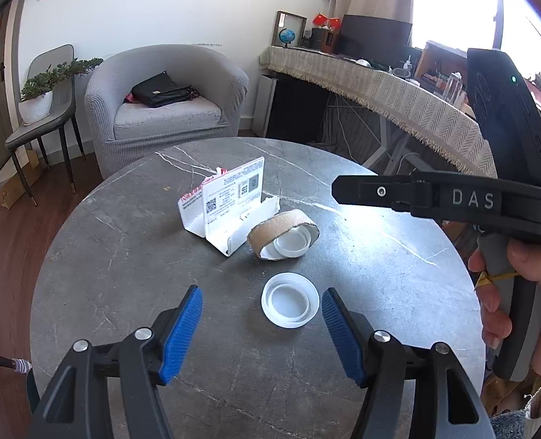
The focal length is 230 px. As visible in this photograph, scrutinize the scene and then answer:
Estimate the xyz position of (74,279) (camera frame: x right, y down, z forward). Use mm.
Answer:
(-154, 45, 124)

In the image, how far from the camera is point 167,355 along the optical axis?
6.3 cm

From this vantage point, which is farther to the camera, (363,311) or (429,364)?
(363,311)

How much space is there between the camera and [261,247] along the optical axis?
6.14 inches

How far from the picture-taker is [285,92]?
131.4 cm

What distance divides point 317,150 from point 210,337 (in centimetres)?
32.3

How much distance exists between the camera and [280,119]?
1451mm

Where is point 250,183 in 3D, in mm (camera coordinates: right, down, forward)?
(-17, -32, 199)

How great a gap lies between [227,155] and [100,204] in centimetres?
17.2

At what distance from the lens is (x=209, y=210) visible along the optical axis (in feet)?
0.544

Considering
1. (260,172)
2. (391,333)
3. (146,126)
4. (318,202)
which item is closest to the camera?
(391,333)

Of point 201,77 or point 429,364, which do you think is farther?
point 201,77

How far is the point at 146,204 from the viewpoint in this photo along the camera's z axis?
199 millimetres

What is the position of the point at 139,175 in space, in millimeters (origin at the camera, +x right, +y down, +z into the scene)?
(-151, -53, 229)

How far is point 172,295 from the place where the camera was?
14.1 centimetres

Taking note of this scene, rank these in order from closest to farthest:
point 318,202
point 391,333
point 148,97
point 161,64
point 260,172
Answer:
point 391,333 → point 260,172 → point 318,202 → point 148,97 → point 161,64

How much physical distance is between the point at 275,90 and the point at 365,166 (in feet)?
2.408

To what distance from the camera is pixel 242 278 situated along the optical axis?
0.164 metres

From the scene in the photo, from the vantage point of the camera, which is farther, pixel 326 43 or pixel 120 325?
pixel 326 43

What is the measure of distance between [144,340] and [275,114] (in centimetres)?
154.2

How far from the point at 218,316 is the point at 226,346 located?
2.2cm

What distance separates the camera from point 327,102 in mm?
1496
